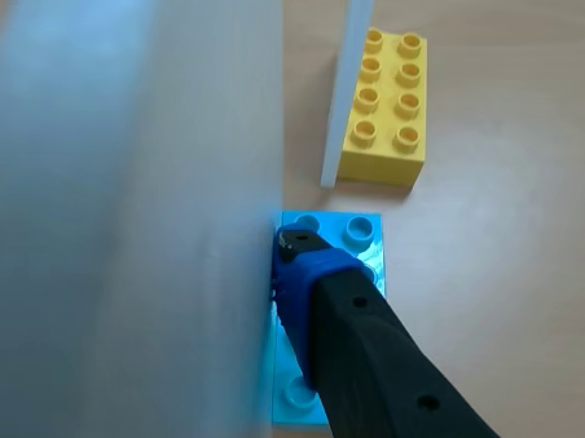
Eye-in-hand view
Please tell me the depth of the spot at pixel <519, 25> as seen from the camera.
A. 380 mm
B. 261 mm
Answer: B
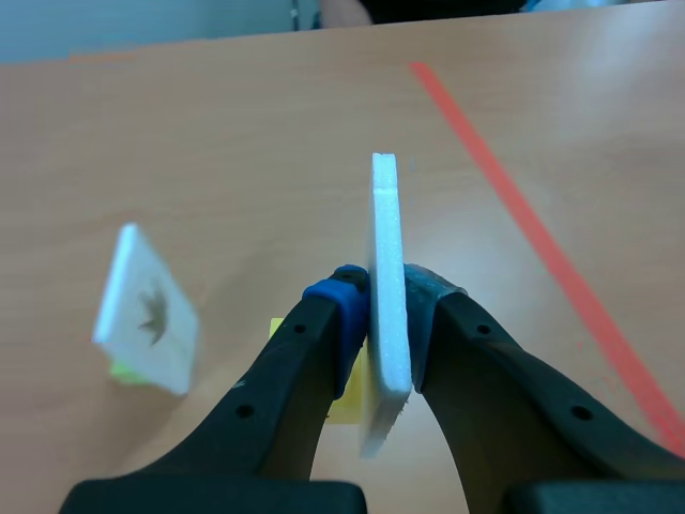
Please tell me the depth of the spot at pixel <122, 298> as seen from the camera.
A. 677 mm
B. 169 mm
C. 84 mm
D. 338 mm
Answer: B
